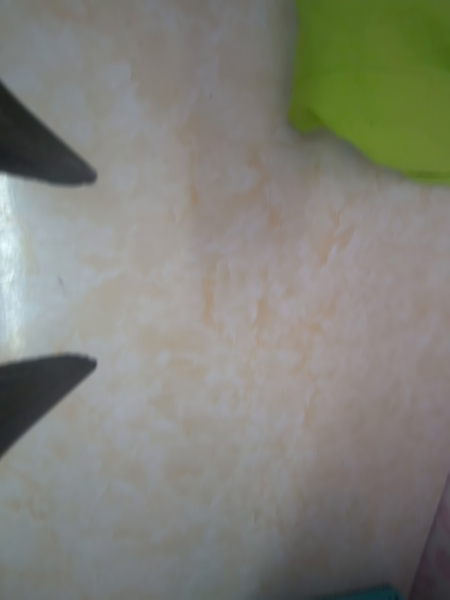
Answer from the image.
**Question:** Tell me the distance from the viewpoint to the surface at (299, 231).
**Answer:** 23.7 cm

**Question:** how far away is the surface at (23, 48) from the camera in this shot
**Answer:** 15.6 cm

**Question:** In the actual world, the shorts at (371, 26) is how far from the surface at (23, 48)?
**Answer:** 22.5 cm

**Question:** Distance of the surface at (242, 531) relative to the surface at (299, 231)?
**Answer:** 37.8 cm

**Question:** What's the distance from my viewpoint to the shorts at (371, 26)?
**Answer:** 14.7 cm

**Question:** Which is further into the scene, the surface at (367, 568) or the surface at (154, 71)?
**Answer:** The surface at (367, 568)

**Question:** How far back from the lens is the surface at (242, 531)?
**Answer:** 35.8 cm

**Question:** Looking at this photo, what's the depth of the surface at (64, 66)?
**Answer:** 16.3 cm

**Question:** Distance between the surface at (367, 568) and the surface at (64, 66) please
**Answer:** 70.5 cm

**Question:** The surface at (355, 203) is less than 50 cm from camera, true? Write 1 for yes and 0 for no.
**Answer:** 1

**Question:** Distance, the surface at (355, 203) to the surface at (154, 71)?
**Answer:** 19.9 cm

